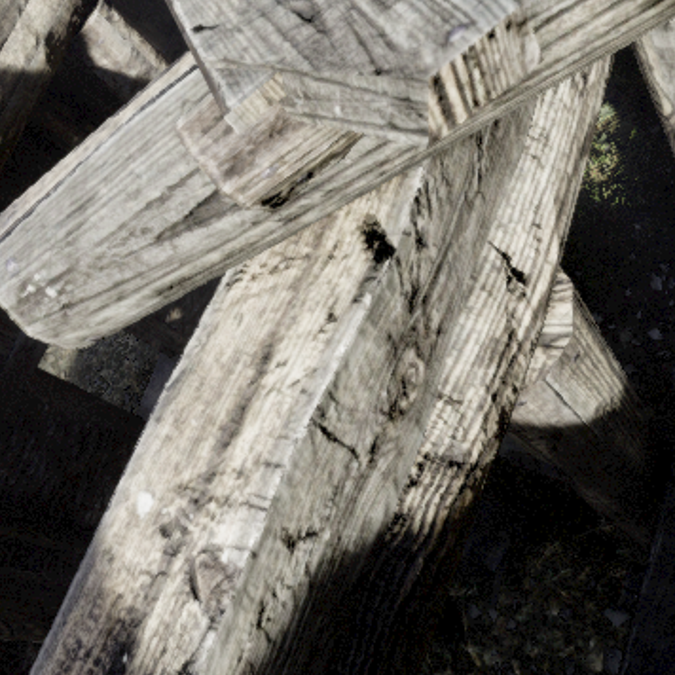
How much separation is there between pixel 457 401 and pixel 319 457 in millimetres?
457

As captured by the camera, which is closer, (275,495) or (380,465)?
(275,495)

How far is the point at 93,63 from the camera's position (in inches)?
194

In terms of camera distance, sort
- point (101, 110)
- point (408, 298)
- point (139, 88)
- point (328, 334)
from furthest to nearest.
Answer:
point (101, 110), point (139, 88), point (408, 298), point (328, 334)

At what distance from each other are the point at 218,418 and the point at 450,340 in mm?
586

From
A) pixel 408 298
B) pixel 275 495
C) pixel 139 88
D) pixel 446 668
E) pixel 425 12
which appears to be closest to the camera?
pixel 425 12

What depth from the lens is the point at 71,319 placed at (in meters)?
1.41

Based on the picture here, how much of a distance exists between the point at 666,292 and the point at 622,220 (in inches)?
31.3

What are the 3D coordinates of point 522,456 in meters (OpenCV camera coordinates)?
(1.86, 1.21, 6.58)

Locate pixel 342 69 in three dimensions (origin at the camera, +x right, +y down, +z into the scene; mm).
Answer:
(3, -380, 848)

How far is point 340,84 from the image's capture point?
0.86 metres

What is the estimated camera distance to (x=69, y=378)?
12.8m

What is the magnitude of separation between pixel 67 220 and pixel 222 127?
0.51 metres

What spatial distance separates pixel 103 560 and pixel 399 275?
0.85m

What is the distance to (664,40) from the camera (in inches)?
136

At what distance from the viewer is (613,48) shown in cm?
105

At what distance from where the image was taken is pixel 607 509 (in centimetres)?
393

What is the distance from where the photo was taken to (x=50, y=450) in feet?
26.3

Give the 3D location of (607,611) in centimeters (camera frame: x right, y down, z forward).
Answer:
(245, 252, 605)

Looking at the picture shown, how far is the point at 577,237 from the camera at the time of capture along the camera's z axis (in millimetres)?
6568

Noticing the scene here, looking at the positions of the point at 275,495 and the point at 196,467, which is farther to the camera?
the point at 196,467

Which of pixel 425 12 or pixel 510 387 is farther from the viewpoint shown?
pixel 510 387

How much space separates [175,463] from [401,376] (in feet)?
1.68
